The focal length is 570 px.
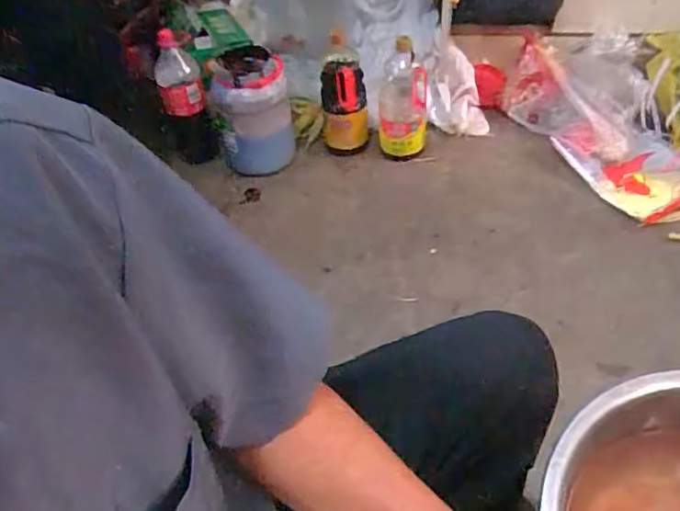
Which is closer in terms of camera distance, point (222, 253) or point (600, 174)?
point (222, 253)

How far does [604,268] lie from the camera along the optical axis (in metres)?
1.13

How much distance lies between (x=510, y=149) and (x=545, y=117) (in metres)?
0.11

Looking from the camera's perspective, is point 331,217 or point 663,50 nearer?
point 331,217

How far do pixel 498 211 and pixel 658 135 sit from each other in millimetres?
410

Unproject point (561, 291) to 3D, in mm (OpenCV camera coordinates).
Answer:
(430, 70, 1109)

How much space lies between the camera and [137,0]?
4.255ft

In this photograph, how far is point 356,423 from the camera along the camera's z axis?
1.280 ft

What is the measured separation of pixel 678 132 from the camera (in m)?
1.25

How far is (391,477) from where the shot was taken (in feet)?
1.20

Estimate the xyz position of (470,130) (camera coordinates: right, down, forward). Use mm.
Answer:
(322, -309, 1419)

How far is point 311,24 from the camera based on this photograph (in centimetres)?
160.6

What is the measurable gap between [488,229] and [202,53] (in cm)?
72.1

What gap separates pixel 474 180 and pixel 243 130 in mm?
530

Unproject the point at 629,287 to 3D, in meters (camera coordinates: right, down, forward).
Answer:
(0.558, 0.061, 1.103)

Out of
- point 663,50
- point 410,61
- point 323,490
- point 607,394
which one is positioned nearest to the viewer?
point 323,490

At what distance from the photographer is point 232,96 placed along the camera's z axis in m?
1.21

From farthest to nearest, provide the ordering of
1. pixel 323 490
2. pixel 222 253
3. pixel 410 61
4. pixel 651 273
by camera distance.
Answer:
pixel 410 61, pixel 651 273, pixel 323 490, pixel 222 253

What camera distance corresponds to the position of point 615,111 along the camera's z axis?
1266 mm

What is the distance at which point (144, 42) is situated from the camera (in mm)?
1209

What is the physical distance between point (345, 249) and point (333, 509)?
2.766 feet

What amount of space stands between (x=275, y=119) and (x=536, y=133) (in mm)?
635

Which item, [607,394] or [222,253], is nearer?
[222,253]
